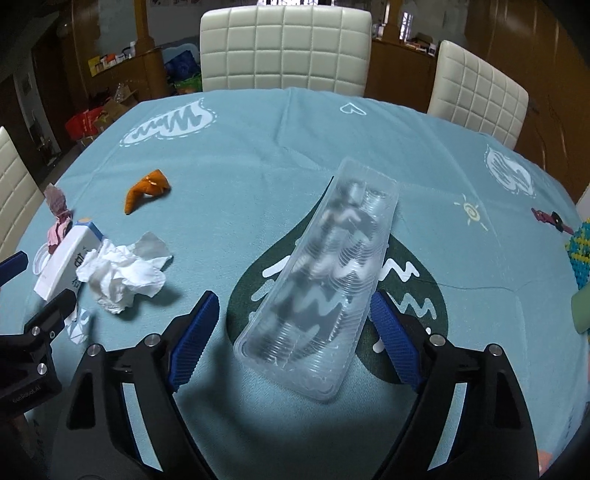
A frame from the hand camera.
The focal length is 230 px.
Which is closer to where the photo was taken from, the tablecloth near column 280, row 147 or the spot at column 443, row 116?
The tablecloth near column 280, row 147
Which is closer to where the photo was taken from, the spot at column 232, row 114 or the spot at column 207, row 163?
The spot at column 207, row 163
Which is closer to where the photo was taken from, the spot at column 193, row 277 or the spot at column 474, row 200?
The spot at column 193, row 277
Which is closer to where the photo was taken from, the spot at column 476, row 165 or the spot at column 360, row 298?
The spot at column 360, row 298
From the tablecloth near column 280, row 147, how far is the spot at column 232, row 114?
126 millimeters
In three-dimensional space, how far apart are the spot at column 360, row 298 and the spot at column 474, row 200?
205 millimeters
